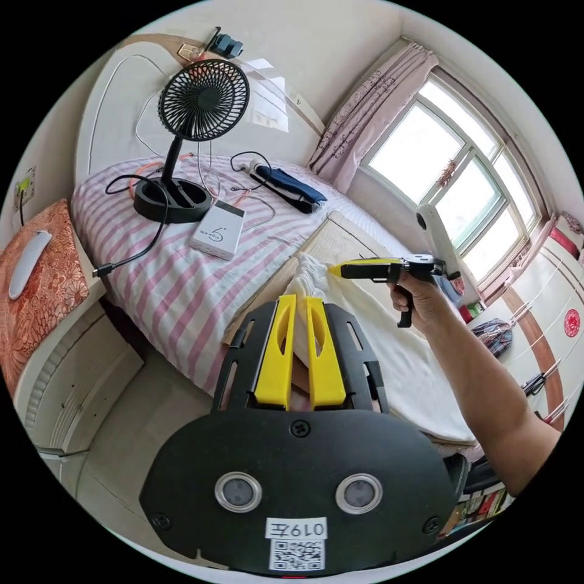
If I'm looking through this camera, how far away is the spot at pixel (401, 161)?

2111 mm.

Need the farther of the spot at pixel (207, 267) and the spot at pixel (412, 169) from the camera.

The spot at pixel (412, 169) is further.

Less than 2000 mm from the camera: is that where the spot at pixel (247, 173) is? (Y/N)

Y.

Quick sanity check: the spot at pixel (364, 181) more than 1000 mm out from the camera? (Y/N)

Y.

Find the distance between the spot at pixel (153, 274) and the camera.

Depth: 297 mm.

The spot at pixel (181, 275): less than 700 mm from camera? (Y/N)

Y.

